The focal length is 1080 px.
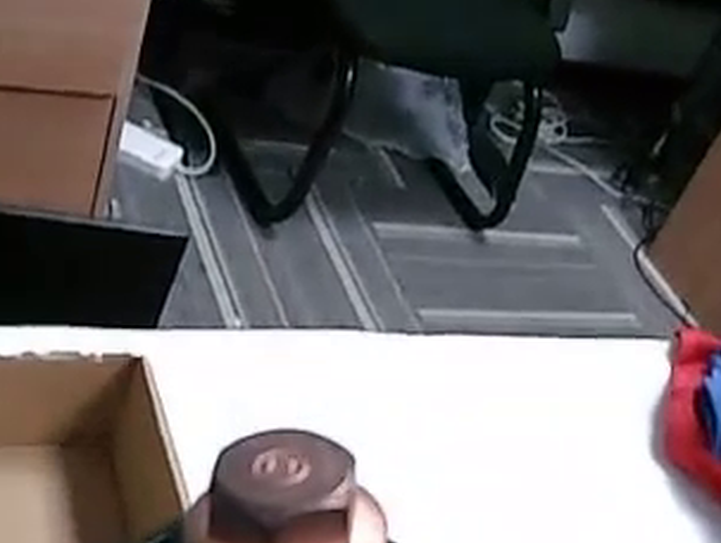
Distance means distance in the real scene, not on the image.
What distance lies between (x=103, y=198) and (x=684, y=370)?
754 mm

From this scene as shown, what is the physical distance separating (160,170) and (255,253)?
0.200 m

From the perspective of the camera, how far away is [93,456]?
0.420 m

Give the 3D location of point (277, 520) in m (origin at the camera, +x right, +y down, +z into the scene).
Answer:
(-0.009, 0.026, 0.111)

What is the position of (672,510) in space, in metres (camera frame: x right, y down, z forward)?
(0.152, 0.117, 0.528)

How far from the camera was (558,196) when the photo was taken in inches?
81.34

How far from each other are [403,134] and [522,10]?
391 millimetres

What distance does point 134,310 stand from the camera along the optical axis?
3.452ft

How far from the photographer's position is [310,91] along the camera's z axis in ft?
6.053

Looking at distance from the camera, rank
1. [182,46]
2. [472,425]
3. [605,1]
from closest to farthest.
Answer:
[472,425] < [182,46] < [605,1]

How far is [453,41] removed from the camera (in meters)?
1.547

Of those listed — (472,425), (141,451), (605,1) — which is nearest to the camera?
(141,451)

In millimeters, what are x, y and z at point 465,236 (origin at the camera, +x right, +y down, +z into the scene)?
(178, -58, 1855)

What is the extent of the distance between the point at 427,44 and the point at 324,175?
385 millimetres

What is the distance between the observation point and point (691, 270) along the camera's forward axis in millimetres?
1889

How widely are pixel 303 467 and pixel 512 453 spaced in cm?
41.1

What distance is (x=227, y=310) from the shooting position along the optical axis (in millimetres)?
1493

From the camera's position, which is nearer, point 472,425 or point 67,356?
point 67,356

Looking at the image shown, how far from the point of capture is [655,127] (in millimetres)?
2386

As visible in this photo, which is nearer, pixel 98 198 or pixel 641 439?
pixel 641 439

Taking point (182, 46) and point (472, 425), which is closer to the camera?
point (472, 425)

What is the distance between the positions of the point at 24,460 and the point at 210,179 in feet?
4.305

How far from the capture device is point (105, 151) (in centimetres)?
114.2
